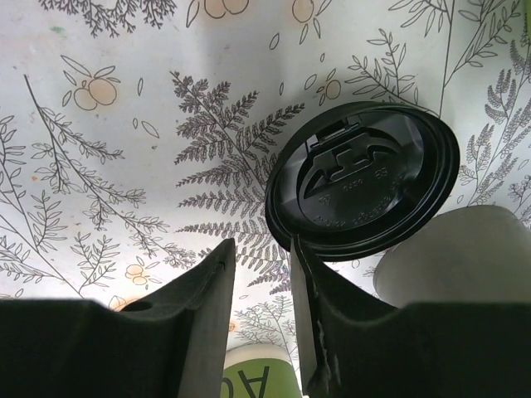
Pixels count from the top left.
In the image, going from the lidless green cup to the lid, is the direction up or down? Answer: up
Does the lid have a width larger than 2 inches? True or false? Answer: true
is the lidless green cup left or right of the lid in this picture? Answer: left
